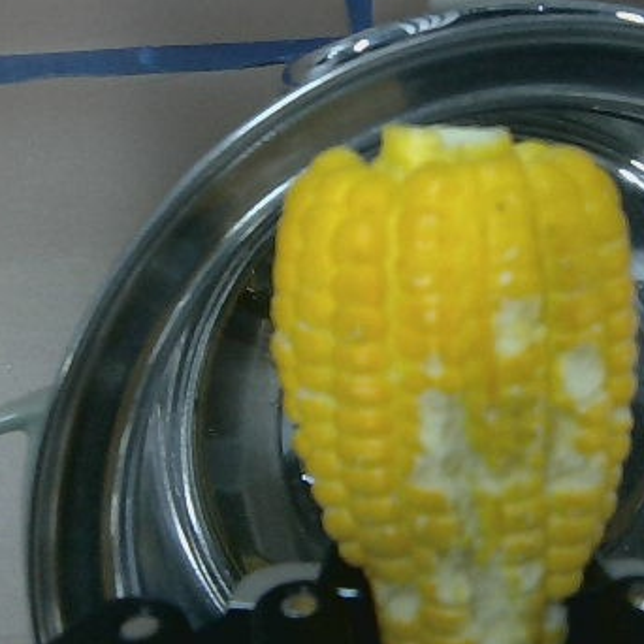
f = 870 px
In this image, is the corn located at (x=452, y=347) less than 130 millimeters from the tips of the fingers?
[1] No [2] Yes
[2] Yes
